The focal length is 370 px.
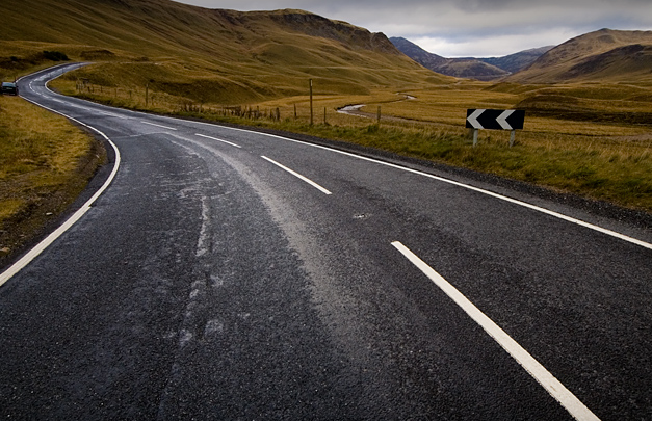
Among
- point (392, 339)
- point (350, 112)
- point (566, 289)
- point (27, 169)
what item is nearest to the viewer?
point (392, 339)

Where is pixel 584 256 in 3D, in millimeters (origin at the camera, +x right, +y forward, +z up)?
(3181, 4352, -562)

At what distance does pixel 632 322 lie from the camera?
10.0ft

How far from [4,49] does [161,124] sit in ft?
226

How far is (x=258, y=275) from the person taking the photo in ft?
14.1

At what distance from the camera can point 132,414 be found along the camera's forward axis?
2475 millimetres

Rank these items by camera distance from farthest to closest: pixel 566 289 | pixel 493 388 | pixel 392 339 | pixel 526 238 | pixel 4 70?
pixel 4 70, pixel 526 238, pixel 566 289, pixel 392 339, pixel 493 388

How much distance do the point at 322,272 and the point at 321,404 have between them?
192 cm

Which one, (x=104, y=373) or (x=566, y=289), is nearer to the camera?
(x=104, y=373)

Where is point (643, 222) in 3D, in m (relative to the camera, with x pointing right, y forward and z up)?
(4.92, 5.46, -0.19)

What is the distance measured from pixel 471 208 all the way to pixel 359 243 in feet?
8.09

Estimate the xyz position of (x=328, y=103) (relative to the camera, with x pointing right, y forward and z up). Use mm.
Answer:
(568, 67011, 18904)

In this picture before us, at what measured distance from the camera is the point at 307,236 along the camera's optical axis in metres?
5.38

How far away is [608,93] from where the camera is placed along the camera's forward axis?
57.1 metres

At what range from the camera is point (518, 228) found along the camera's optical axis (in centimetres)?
533

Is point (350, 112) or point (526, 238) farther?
point (350, 112)

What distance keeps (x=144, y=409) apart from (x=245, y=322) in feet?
3.48

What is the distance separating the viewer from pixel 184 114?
28551mm

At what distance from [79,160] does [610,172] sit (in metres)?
14.3

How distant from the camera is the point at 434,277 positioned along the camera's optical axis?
397cm

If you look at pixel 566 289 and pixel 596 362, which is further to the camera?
pixel 566 289

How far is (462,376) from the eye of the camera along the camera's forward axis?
258 cm

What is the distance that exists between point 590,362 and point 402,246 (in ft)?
8.13
